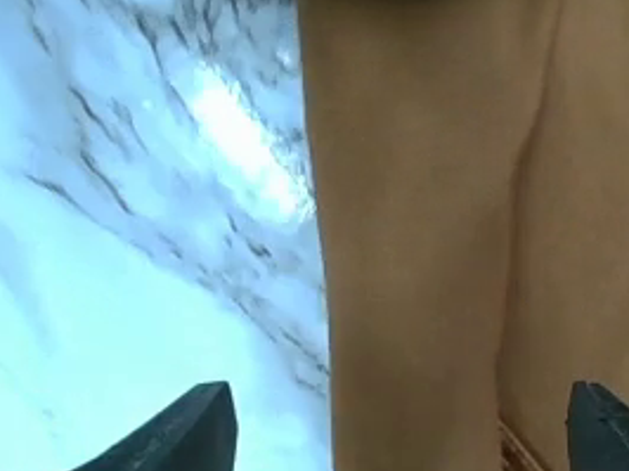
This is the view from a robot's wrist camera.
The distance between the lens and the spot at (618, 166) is 7.6 inches.
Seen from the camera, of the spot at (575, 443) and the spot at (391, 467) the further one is the spot at (391, 467).
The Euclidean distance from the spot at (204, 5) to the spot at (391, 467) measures 4.3 inches.
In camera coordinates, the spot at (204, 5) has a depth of 8.2 inches.
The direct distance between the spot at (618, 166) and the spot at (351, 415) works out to 3.2 inches.
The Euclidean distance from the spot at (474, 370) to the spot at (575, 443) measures 2.7 inches.
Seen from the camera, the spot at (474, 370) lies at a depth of 8.1 inches.
